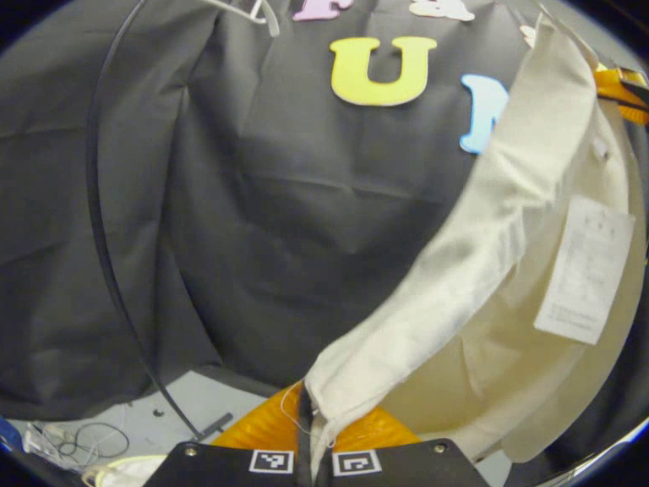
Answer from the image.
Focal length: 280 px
Camera-to-point (x=288, y=119) range?
Answer:
Estimated at 27.4 inches.
In this picture, how far from the camera is point (x=146, y=151)?
Answer:
Depth: 26.4 inches.
Any idea how far point (x=145, y=121) is from point (x=193, y=418)?
Answer:
Approximately 47.5 inches.
whether point (x=193, y=418) is farther from the viewer than point (x=95, y=270)
(yes/no)
Answer:
Yes
need distance point (x=146, y=151) to point (x=288, y=119)
Answer:
Just about 18.2 inches.
how far between point (x=132, y=154) and point (x=95, y=270)
Answer:
My estimate is 16.6 inches.
Depth reading at point (x=463, y=172)?
Answer:
Roughly 23.4 inches from the viewpoint.
